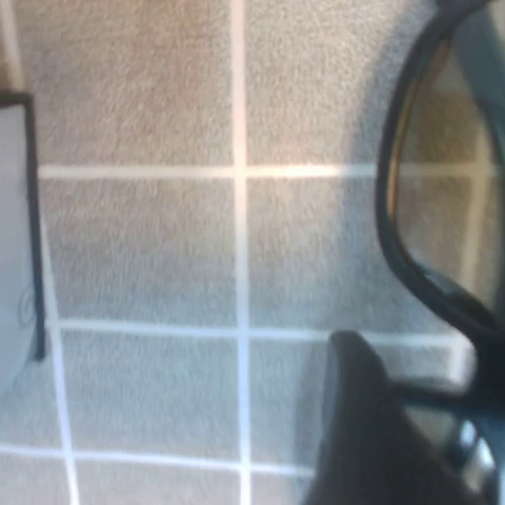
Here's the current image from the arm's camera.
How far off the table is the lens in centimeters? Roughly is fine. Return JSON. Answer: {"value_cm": 13}
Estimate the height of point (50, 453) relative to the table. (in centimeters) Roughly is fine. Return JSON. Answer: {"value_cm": 0}
